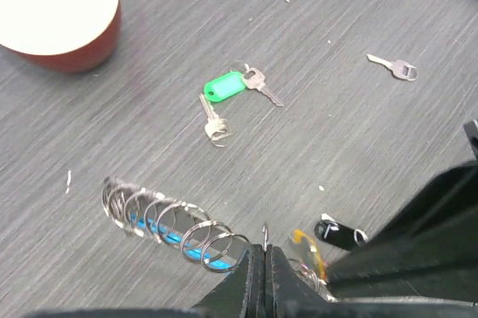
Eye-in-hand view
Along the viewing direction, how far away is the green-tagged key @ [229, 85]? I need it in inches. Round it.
14 in or so.
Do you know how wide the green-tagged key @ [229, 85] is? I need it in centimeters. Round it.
Something like 2 cm.
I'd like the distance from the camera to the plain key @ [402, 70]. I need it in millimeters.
It's about 389 mm away.
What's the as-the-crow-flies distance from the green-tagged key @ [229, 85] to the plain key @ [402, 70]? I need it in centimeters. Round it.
Best guess: 20 cm.
